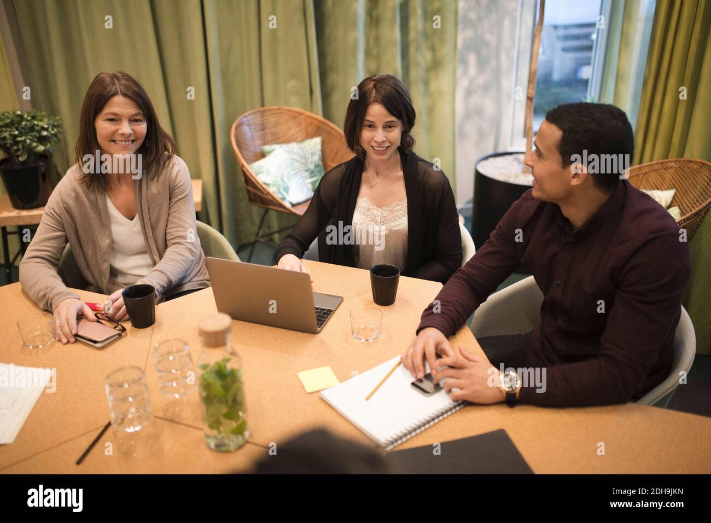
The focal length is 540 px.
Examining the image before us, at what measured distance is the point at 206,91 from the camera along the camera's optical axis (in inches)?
130

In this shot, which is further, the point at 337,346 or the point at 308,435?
the point at 337,346

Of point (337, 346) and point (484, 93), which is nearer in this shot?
point (337, 346)

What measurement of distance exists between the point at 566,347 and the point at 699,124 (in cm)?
180

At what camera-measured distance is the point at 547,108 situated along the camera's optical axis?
425cm

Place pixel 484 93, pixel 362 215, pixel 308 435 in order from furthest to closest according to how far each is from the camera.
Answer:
1. pixel 484 93
2. pixel 362 215
3. pixel 308 435

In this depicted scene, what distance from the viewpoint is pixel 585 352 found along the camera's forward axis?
143 cm

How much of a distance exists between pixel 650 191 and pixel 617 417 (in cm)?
195

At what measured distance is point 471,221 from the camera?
155 inches

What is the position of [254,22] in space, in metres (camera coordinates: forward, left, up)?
(3.35, 0.63, 1.48)

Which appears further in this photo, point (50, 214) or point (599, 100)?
point (599, 100)

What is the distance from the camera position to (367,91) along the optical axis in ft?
6.57

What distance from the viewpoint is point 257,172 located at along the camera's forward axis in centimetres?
334

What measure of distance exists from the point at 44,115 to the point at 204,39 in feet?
3.27

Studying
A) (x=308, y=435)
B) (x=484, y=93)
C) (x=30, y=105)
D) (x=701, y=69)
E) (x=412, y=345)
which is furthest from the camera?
(x=484, y=93)

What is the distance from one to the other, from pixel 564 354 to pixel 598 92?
302 cm

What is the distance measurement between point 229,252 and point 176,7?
2.00 m

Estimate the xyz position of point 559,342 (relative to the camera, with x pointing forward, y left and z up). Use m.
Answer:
(1.48, -0.56, -0.22)

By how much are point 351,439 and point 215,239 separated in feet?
3.78

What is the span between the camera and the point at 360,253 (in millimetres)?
2154

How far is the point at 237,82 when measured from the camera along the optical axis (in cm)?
352

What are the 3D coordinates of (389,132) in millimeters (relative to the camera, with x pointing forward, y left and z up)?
(1998, -124, 475)

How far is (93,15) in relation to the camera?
3059mm
